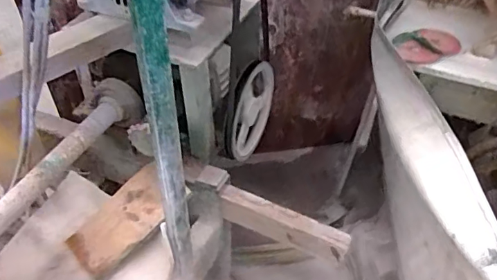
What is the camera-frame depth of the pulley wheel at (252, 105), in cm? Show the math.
Edge pixels: (261, 60), (235, 160)
Physical size parallel to the image plane ≈ 21.8 cm
Apparent size = √((261 − 235)² + (160 − 60)²) = 103 px
Focal length ≈ 480 px
Depth = focal length × physical size / apparent size = 480 × 21.8 / 103 = 101.6 cm
